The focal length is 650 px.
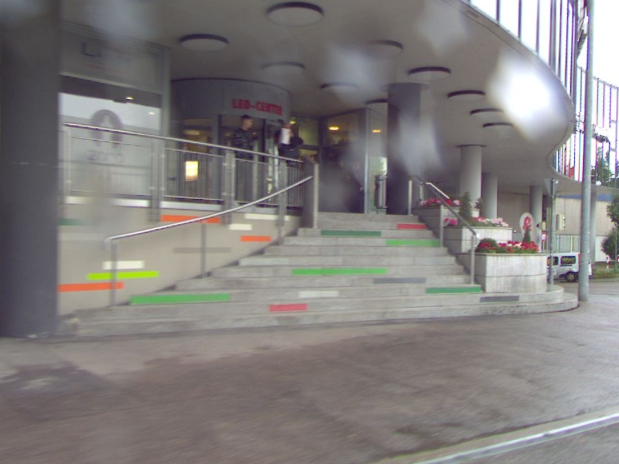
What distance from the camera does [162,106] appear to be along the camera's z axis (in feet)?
41.9

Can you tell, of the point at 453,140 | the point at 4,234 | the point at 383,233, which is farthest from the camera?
the point at 453,140

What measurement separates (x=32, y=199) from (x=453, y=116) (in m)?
15.0

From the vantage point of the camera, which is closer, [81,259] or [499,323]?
[81,259]

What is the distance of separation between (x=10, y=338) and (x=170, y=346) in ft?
6.65

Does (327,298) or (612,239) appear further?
(612,239)

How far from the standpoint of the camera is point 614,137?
45708 mm

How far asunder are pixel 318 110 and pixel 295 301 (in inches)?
398

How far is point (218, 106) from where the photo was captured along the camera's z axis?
599 inches

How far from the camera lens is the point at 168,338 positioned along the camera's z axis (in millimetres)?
8658

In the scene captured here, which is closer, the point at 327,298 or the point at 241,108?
the point at 327,298

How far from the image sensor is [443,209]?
46.2 feet

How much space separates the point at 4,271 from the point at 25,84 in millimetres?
2324

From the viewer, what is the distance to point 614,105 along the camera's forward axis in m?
46.6

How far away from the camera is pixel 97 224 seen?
9.33m

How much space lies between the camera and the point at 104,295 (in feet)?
31.0

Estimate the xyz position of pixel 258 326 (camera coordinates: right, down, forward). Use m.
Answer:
(-0.77, 1.37, 9.69)

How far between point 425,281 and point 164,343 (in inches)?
238

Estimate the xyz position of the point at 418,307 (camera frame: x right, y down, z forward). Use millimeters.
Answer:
(1868, 1265, 11475)

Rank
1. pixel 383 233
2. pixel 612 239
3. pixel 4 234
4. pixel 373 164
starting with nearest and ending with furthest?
pixel 4 234 < pixel 383 233 < pixel 373 164 < pixel 612 239

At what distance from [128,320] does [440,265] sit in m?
6.63

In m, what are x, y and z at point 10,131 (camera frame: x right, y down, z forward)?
(-3.82, -1.24, 8.13)

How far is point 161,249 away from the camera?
10228 mm
